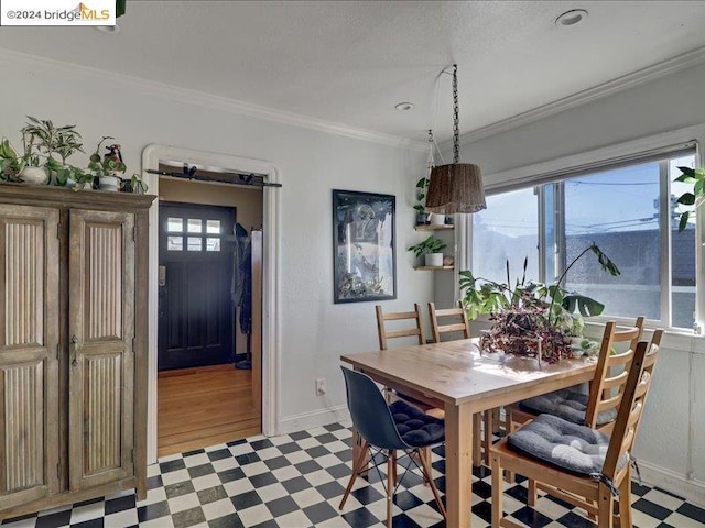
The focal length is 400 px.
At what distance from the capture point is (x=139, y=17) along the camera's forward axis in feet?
6.34

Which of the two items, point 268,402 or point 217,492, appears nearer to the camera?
point 217,492

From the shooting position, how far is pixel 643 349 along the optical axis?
1.43m

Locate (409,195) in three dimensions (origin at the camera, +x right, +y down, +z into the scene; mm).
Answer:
(556, -675, 3939)

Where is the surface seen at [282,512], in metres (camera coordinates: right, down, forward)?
(-0.37, 1.33, 2.15)

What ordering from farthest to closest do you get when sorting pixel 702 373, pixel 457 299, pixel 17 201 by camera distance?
pixel 457 299 > pixel 702 373 > pixel 17 201

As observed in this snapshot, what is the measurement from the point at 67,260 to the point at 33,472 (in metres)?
1.06

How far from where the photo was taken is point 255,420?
3.44 metres

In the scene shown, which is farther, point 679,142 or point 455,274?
point 455,274

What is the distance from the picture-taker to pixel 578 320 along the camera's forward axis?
252 centimetres

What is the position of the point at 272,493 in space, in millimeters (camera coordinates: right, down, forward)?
(-463, 1330, 2328)

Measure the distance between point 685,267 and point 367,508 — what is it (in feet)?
7.60

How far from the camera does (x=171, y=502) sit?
2.24 metres

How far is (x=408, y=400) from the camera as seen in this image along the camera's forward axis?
2.53 metres

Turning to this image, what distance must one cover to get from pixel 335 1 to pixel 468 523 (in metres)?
2.39

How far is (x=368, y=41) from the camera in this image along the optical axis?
2148 mm

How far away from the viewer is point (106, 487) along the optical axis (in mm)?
2150

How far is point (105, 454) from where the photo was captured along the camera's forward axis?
2.15 metres

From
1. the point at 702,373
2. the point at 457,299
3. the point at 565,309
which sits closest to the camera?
the point at 702,373

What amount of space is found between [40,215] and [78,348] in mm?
694

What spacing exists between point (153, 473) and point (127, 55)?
2544 millimetres

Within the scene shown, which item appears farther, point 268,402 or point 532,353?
point 268,402

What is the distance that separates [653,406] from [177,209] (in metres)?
4.99
